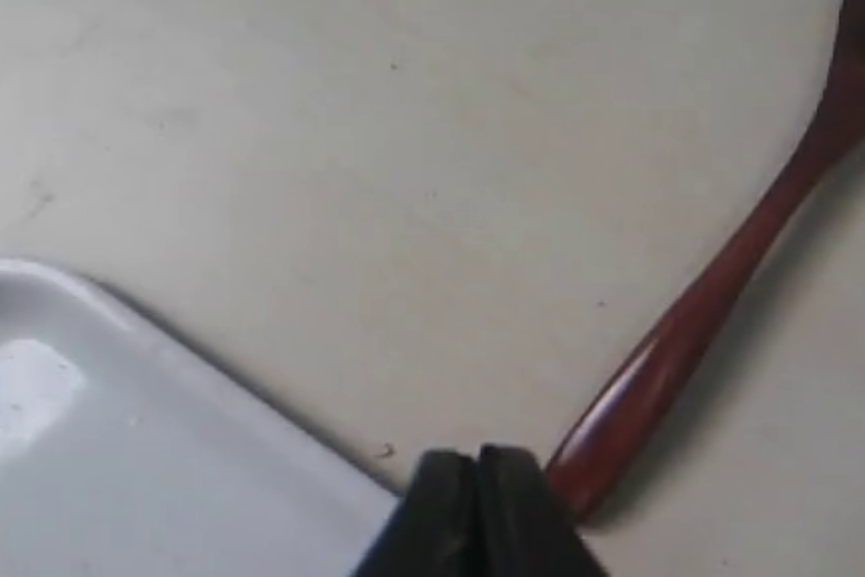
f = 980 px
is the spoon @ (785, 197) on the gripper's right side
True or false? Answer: true
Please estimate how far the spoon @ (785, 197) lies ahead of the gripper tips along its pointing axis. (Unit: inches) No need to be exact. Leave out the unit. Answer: 5
